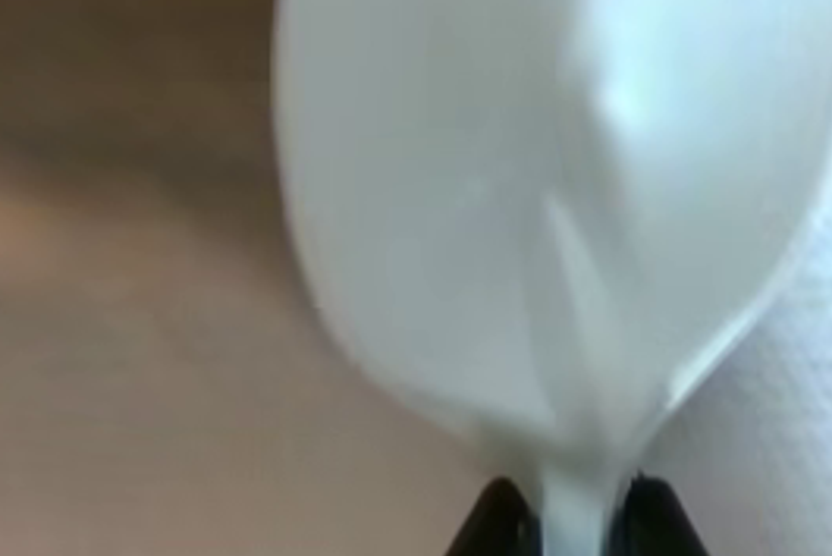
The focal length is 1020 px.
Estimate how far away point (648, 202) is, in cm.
7.9
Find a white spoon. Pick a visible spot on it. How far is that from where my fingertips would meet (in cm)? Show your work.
Where the fingertips would meet: at (553, 533), depth ≈ 9.5 cm
White spoon: at (572, 10), depth ≈ 6.8 cm
Ahead = object depth − fingertip depth = 6.8 − 9.5 = -2.7 cm
Right of the fingertips ≈ 0.2 cm
Down from the fingertips ≈ -4.4 cm
Total distance = √(ahead² + right² + down²) = √((-2.7)² + 0.2² + (-4.4)²) = 5.2 cm
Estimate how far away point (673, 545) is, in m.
0.077
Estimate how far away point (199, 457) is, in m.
0.099
